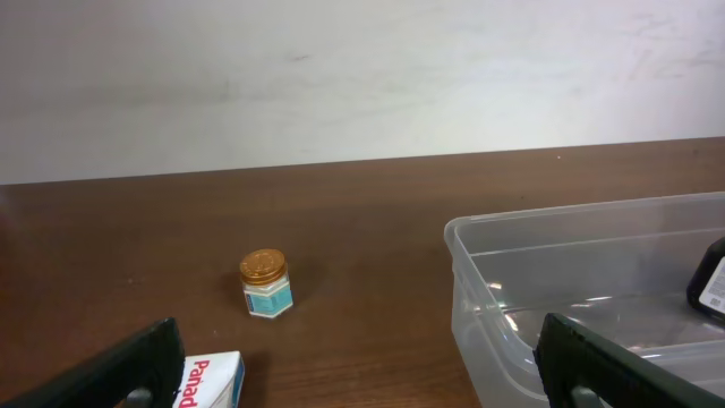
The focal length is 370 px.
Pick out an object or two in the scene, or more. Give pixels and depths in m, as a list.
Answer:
- white Panadol box (210, 383): 0.235 m
- gold lid (264, 279): 0.303 m

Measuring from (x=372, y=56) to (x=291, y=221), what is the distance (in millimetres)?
280

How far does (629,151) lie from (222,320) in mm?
688

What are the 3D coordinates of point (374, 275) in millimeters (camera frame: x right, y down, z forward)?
(11, 71, 370)

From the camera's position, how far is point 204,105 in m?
0.566

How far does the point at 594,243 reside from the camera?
294mm

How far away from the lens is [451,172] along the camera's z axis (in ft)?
1.889

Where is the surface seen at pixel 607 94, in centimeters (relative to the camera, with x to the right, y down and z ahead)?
(41.2, -18.6, 61.5)

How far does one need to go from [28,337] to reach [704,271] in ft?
1.864

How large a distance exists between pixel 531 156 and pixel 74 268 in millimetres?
658

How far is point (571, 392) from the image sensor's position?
0.268ft

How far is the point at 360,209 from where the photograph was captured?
487 mm

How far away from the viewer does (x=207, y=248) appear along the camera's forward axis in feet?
1.382

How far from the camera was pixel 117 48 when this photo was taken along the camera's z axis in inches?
20.41

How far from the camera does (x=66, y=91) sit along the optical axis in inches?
21.22

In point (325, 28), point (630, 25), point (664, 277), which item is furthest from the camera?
point (630, 25)

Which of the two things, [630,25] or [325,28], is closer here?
[325,28]

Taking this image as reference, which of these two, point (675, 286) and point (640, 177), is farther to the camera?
point (640, 177)
